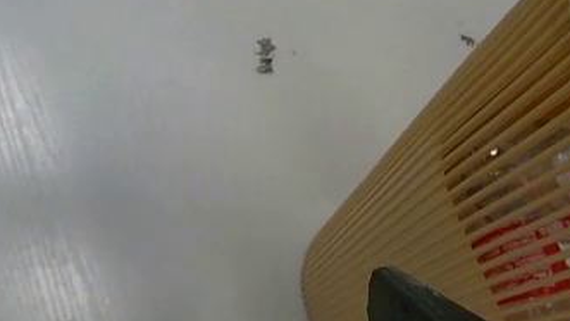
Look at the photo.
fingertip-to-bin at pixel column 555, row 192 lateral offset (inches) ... right by 4.2
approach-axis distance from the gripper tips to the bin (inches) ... 1.6
